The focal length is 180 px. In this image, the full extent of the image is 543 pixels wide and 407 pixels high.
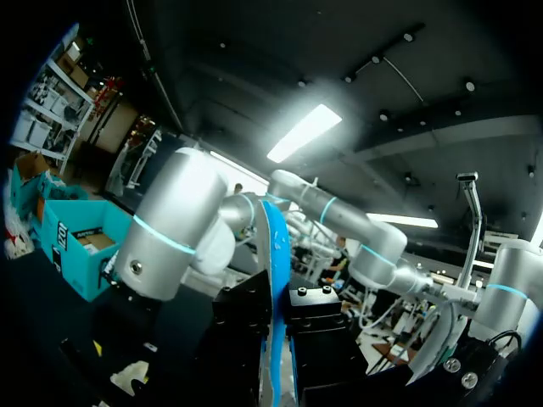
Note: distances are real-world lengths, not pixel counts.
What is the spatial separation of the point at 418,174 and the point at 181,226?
2950 millimetres

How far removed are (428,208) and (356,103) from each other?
2.48 m

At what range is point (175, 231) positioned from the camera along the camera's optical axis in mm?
171

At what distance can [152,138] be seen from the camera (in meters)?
3.07

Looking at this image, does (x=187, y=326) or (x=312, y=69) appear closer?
(x=187, y=326)

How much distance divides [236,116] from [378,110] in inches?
90.43

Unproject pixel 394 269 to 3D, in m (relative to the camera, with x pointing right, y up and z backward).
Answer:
(0.362, -0.187, -0.443)

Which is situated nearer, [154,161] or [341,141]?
[154,161]

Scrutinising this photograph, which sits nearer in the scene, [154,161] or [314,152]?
[154,161]

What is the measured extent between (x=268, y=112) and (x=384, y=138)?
5.520 ft

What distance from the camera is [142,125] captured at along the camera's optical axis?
2.92 meters

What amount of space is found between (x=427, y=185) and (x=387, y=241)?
2.69 metres

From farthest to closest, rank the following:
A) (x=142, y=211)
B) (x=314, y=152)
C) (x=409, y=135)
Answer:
(x=314, y=152), (x=409, y=135), (x=142, y=211)

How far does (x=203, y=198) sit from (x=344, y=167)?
308.1 centimetres

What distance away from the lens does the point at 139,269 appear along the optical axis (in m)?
0.14

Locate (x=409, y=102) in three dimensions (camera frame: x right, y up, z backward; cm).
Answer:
(134.3, 107.1, -119.2)

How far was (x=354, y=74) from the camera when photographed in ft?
4.18

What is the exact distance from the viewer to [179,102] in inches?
111.97

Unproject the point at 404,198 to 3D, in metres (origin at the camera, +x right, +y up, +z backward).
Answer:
(2.391, 0.176, -2.735)

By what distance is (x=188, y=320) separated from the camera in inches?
19.29

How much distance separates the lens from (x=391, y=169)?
2.31 meters

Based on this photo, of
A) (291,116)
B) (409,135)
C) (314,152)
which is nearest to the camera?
(409,135)

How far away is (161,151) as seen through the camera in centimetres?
181.9
